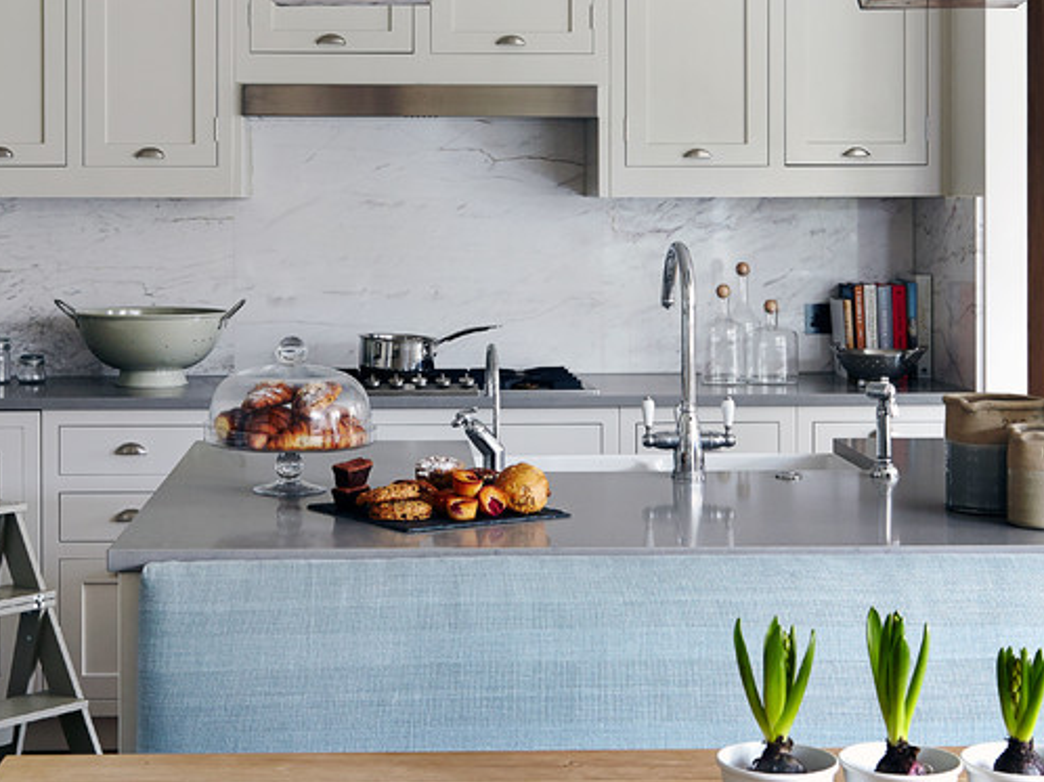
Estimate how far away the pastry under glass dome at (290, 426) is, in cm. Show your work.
Edges: (357, 381), (254, 491)
True size ≈ 25.5 cm
Apparent size = sqrt((357 - 254)^2 + (491 - 381)^2) = 151 px
Focal length ≈ 1740 px
Distance from the camera = focal length * true size / apparent size = 1740 * 25.5 / 151 = 293.8 cm
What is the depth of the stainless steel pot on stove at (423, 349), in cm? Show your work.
Edges: (359, 339), (494, 329)
True size ≈ 38.2 cm
Apparent size = sqrt((494 - 359)^2 + (339 - 329)^2) = 135 px
Distance from the camera = focal length * true size / apparent size = 1740 * 38.2 / 135 = 492.4 cm
